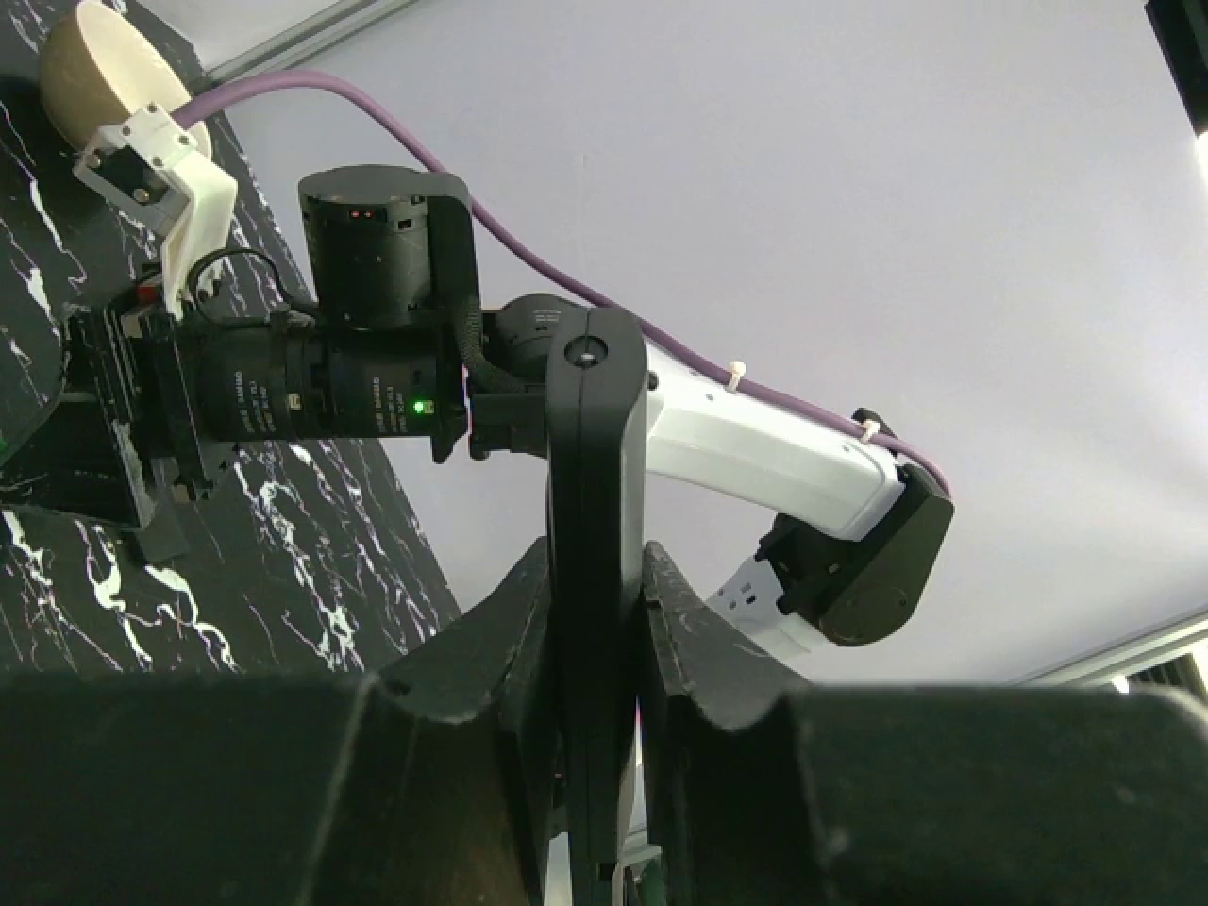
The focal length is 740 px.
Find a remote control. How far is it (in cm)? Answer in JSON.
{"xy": [597, 453], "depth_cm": 9.0}
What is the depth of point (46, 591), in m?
0.342
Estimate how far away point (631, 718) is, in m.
0.114
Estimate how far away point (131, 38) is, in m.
0.526
